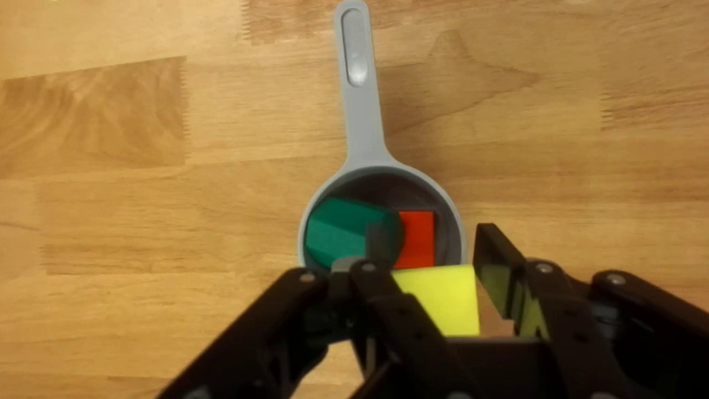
Operator: So how far is the surface at [687, 197] from the surface at [429, 230]? Reply in plain English.
Robot: Best guess: 0.149m.
Operator: Estimate, in the real 3D scene, the distance from the red block at pixel [418, 239] to the surface at [20, 205]. Reply in plain English.
Robot: It comes to 0.313m.
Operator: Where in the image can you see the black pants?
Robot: The camera can't see the black pants from here.
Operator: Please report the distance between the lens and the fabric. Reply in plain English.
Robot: I can't see the fabric here.
